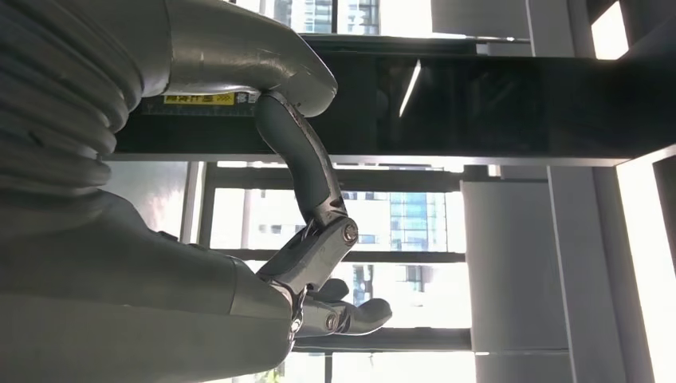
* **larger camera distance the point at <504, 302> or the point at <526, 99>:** The point at <504, 302>
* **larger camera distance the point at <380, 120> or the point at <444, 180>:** The point at <444, 180>
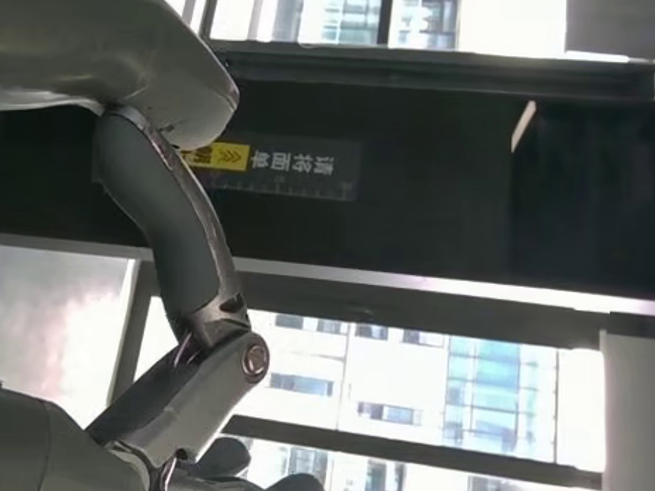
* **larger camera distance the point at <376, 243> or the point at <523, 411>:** The point at <523, 411>
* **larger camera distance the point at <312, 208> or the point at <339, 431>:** The point at <339, 431>
